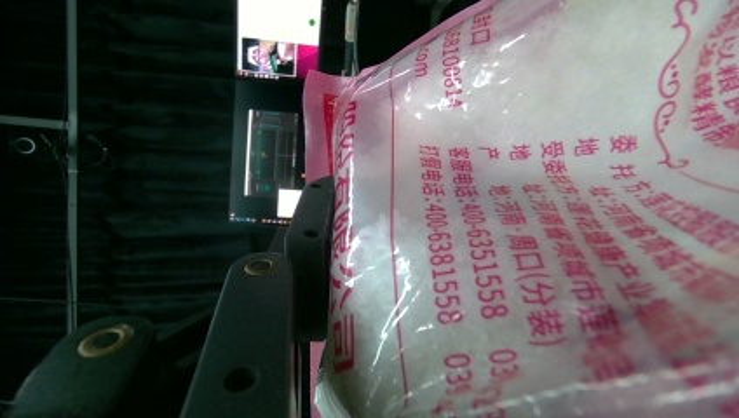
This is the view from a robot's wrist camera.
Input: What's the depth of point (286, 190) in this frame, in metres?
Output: 2.11
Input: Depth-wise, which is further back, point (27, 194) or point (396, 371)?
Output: point (27, 194)
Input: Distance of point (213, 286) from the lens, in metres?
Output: 2.57
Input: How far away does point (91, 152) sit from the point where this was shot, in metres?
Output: 2.38
